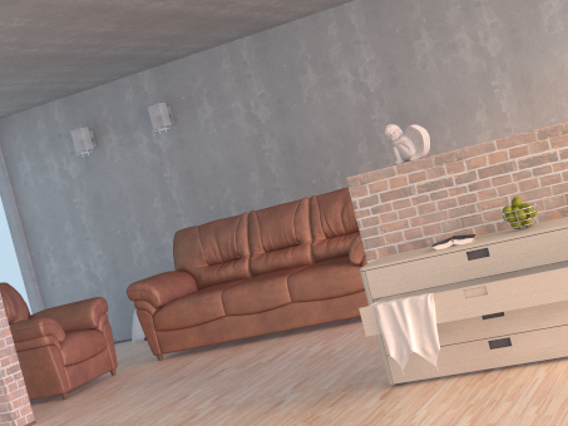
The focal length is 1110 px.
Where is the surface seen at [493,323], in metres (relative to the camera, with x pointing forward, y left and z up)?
(5.27, -0.98, -0.52)

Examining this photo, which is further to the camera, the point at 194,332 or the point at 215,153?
the point at 215,153

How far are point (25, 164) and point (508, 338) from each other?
22.7ft

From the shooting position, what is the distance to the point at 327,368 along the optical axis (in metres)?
6.49

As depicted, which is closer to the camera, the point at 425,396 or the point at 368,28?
the point at 425,396

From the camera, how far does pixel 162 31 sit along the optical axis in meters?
8.53

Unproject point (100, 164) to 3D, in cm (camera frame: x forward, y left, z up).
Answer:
(1073, 178, 47)

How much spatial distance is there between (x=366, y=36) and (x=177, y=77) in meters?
1.84

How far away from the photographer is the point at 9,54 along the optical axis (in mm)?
7735

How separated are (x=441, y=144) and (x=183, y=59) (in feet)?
8.28

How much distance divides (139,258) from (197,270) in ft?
5.24

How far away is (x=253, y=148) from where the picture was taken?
33.2ft

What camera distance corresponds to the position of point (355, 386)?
576 centimetres

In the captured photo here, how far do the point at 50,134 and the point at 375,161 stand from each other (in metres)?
3.33

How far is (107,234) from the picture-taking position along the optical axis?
35.4 ft

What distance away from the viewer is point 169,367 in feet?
26.9

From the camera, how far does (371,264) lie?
217 inches

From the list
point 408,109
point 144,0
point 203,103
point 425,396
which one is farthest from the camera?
point 203,103

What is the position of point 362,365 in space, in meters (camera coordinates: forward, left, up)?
(6.33, -0.45, -0.87)

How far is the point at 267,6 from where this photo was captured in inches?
343

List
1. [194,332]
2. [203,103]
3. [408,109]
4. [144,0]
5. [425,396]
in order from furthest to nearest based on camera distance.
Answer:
1. [203,103]
2. [408,109]
3. [194,332]
4. [144,0]
5. [425,396]

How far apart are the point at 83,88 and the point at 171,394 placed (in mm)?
4398

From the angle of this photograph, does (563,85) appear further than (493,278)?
Yes
